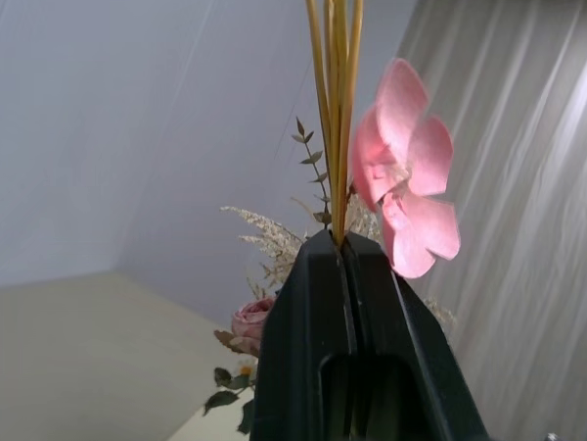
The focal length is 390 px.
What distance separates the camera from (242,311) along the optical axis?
250 millimetres

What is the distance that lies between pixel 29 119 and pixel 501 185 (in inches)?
56.96

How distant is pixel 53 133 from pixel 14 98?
0.288 ft

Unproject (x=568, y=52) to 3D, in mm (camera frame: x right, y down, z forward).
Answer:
(1018, -622, 1391)

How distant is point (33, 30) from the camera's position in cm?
53.6

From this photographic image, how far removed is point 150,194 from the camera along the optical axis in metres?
0.919

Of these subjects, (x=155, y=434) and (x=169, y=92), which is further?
(x=169, y=92)

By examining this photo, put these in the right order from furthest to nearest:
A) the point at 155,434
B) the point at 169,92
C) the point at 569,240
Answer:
the point at 569,240, the point at 169,92, the point at 155,434

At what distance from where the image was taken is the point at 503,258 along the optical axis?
1406mm

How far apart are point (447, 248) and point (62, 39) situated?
0.682 m

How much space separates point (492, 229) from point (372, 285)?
1536 mm

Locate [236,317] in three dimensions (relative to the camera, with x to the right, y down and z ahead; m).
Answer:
(-0.036, 0.061, 0.246)

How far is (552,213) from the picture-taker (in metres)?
1.364

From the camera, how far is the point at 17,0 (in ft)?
1.654

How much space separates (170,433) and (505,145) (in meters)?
1.456

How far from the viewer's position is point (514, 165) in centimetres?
141.4

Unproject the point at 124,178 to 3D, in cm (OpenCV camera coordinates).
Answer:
(-36.0, -8.9, 82.5)

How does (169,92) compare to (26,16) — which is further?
(169,92)

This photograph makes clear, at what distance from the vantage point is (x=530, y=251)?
137.9 cm

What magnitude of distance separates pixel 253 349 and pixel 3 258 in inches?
22.99

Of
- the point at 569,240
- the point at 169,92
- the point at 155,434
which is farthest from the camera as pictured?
the point at 569,240

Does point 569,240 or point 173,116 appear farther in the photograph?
point 569,240

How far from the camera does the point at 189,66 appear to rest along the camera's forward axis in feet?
2.871
